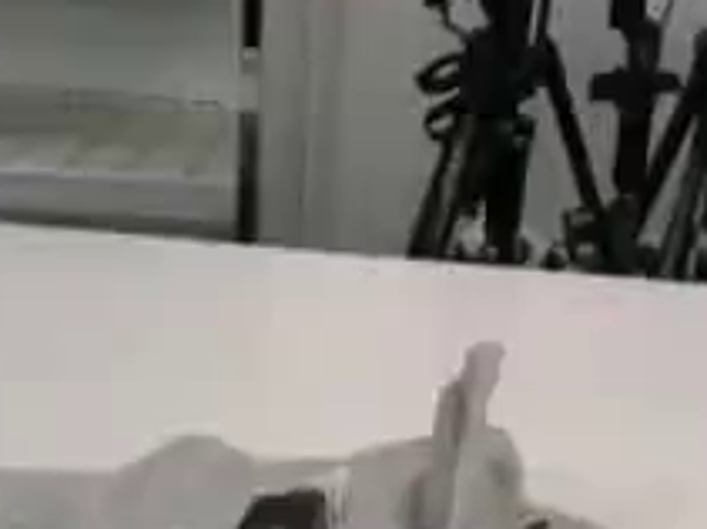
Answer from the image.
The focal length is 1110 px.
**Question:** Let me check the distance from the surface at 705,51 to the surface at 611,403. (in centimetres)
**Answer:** Straight line: 80.2 cm.

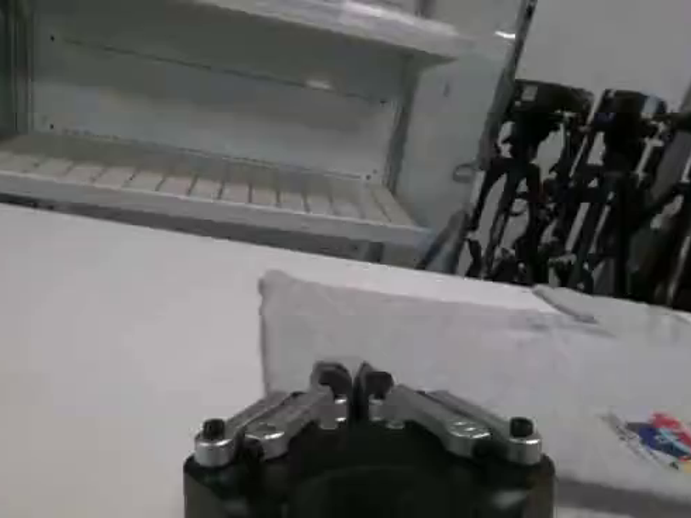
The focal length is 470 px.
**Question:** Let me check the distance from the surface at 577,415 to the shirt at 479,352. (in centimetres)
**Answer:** Straight line: 9.1 cm.

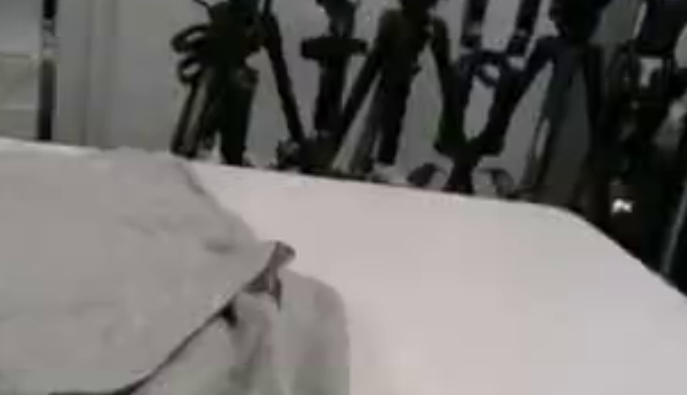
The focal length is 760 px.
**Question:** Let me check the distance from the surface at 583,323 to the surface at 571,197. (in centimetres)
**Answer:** Straight line: 84.3 cm.

